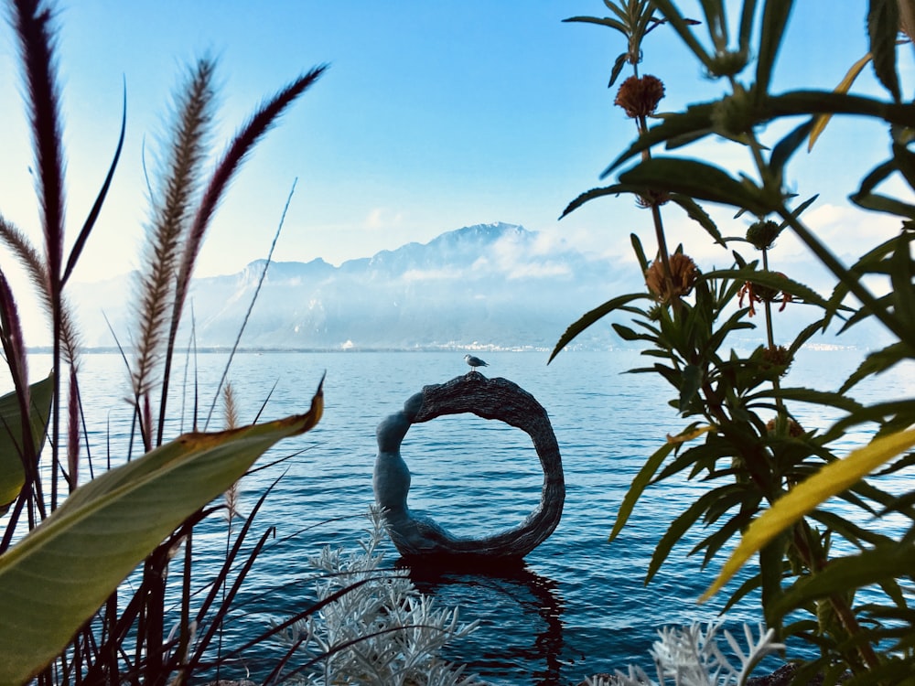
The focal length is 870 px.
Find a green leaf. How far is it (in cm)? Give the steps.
Position in the image: (694, 183)
Opposite edges: (623, 172), (769, 209)
Span in pixels = √((769 - 623)² + (209 - 172)²) = 151 px
Real span ≈ 9.7 cm
Depth = focal length · real span / span in pixels = 870 · 9.7 / 151 = 55.9 cm
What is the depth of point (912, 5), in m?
0.699
